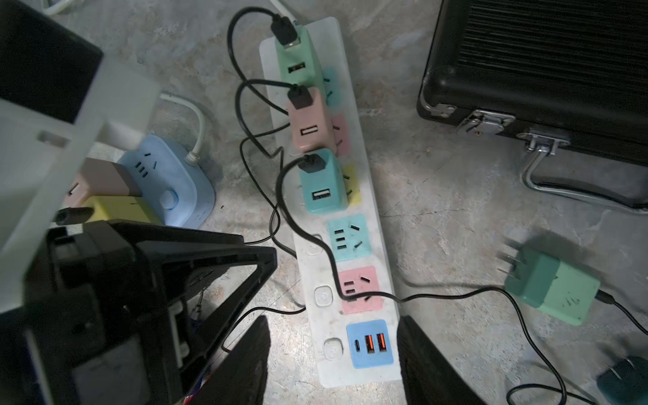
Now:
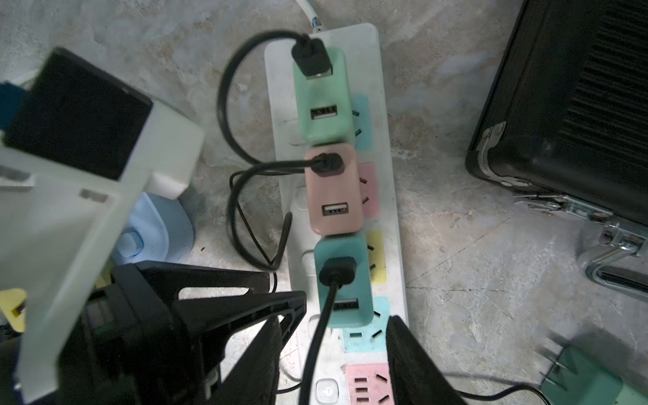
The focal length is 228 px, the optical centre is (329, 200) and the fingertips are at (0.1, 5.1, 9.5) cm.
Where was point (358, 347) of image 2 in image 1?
[344, 256]
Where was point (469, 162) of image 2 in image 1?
[418, 107]
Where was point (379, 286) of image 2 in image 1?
[356, 206]
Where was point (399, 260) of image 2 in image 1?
[370, 184]
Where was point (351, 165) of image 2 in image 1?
[317, 98]
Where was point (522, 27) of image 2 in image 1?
[442, 3]
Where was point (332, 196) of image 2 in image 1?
[306, 122]
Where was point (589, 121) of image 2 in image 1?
[479, 50]
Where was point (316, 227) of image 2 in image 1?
[297, 144]
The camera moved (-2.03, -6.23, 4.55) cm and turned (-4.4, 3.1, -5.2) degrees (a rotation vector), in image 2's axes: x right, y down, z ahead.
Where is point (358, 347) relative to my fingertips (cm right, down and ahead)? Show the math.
In image 1: (344, 256)
Lens distortion: small
Without the rotation = (344, 256) rotated by (4.4, -3.1, 5.2) degrees = (327, 238)
Shift in y = 238 - 347 = -109 px
Pixels from centre = 238 - 200 = 38 px
Depth = (focal length · move down - pixels from centre · move ahead) / shift = (228 · (-6.23) - 38 · 4.55) / (-109) = (-1420.44 - 172.9) / (-109) = -1593.34 / (-109) = 14.6 cm
Right of the camera ≈ 1.9 cm
Down from the camera ≈ 8.8 cm
Offset = (right, down, depth) - fingertips = (1.9, 8.8, 14.6) - (0.1, 5.1, 9.5) = (1.8, 3.7, 5.1) cm
Would closing now pinch that exact spot? no
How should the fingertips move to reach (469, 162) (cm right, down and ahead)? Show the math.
In image 1: (418, 107)
Lens distortion: small, but non-square pixels can throw off triangulation
Estimated depth ≈ 15.8 cm
Right of the camera ≈ 9.7 cm
Down from the camera ≈ -2.4 cm
Offset = (right, down, depth) - fingertips = (9.7, -2.4, 15.8) - (0.1, 5.1, 9.5) = (9.6, -7.5, 6.3) cm
Would closing now pinch that exact spot? no
